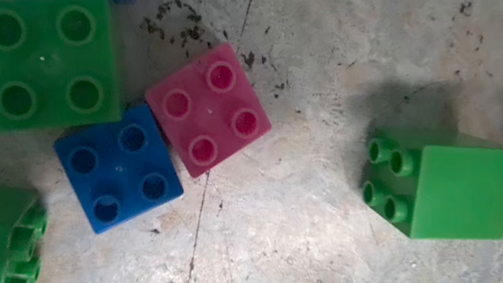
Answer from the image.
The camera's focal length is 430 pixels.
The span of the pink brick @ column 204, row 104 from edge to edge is 3.2 cm.
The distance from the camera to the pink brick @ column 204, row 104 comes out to 14.1 cm.
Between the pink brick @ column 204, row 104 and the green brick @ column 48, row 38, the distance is 5.1 cm.
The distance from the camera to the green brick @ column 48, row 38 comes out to 10.9 cm.
